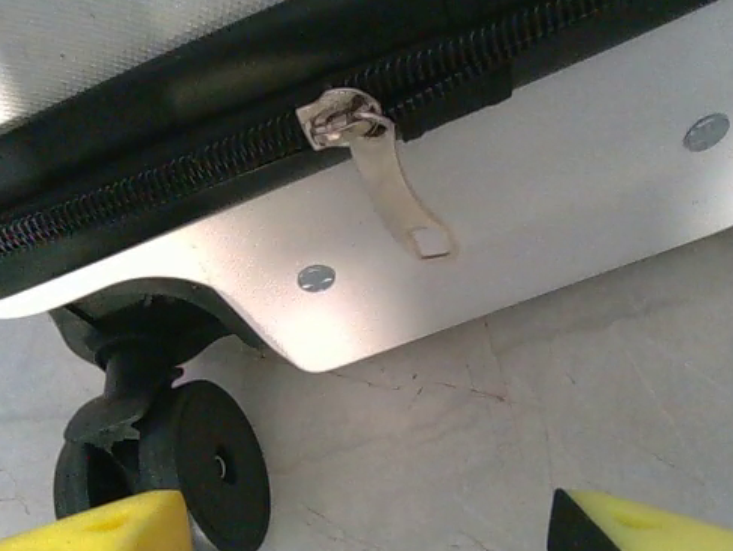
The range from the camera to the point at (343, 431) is 0.21 m.
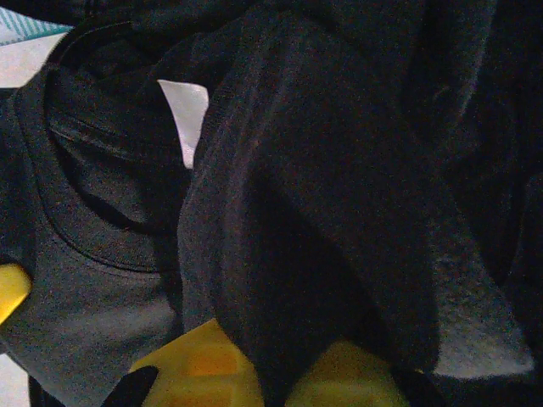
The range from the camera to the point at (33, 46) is 0.44 m.
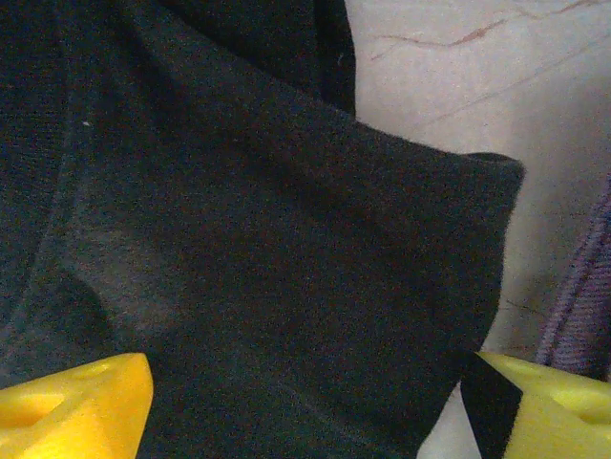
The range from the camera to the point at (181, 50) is 0.10 m.
